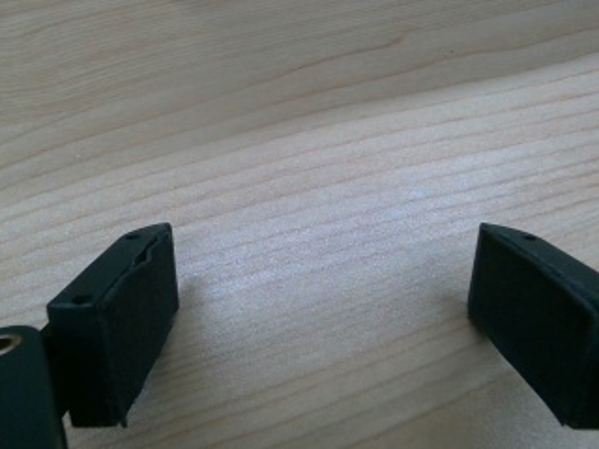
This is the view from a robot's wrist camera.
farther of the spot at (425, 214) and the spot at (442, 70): the spot at (442, 70)
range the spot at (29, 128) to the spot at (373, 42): 12.6 centimetres
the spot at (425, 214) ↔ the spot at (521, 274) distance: 4.5 centimetres
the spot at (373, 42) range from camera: 15.5 centimetres
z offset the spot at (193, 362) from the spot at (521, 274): 2.1 centimetres
